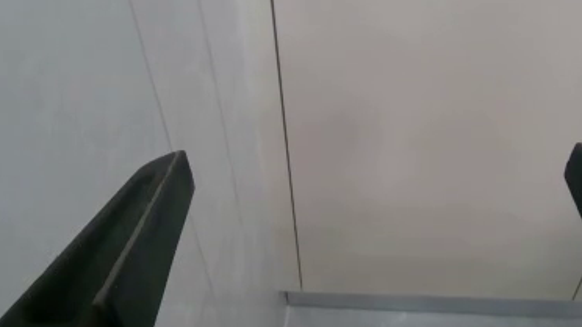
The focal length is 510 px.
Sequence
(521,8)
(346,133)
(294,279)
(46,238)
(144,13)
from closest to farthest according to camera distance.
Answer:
(46,238) → (144,13) → (521,8) → (346,133) → (294,279)

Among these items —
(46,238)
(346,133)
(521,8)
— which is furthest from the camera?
(346,133)

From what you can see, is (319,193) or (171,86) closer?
(171,86)

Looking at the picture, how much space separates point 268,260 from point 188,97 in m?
0.354

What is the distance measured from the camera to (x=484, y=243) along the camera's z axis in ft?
2.128

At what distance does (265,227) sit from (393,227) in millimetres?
165

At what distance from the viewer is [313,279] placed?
73.6 centimetres

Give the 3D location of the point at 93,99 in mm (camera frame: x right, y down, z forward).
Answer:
(-87, -28, 238)

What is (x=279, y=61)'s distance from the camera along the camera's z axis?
51.4 centimetres

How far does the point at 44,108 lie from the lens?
205 mm

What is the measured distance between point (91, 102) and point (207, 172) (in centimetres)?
16.7

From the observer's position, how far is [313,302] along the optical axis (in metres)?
0.844

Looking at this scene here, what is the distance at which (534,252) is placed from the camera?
25.54 inches

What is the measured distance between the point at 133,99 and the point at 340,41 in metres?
0.265

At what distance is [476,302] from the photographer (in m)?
0.805

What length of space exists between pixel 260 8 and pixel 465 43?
195mm

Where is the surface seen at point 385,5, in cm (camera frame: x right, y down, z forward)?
(8.7, -14.4, 46.4)

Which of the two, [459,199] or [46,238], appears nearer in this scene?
[46,238]

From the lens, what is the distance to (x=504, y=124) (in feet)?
1.744

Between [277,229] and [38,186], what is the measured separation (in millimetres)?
478

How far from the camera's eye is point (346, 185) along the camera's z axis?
60.8cm

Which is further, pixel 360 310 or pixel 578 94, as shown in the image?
pixel 360 310

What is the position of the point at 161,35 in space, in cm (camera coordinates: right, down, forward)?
(-7.3, -7.3, 30.5)
